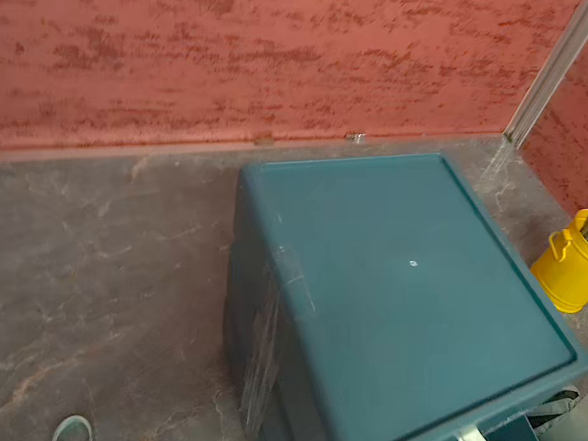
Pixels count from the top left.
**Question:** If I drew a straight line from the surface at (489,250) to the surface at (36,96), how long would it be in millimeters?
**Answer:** 535 millimetres

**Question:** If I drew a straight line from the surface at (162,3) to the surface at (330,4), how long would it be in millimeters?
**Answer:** 203 millimetres

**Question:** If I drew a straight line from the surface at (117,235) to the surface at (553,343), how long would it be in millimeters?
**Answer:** 460 millimetres

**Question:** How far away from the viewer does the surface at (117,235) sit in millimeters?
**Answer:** 538 millimetres

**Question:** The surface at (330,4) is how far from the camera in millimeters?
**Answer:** 584 millimetres

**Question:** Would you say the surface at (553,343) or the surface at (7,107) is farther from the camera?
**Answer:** The surface at (7,107)

